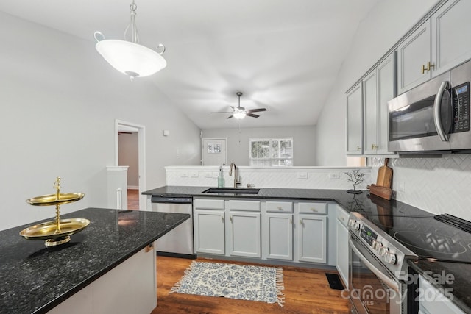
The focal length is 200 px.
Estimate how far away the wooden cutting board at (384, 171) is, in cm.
218.6
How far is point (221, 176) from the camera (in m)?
3.070
